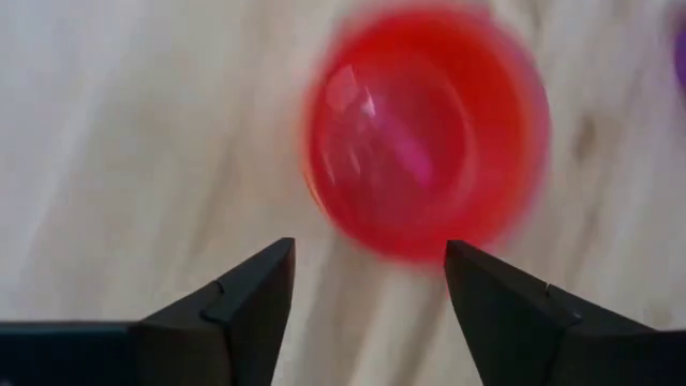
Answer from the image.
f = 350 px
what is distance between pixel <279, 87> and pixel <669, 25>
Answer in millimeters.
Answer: 304 millimeters
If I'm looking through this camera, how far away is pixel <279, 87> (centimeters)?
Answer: 18.5 centimeters
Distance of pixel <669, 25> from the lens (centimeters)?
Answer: 26.5 centimeters
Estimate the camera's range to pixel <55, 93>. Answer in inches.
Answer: 6.2 inches
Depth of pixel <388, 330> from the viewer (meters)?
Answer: 0.212 meters
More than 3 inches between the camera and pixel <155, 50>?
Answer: Yes
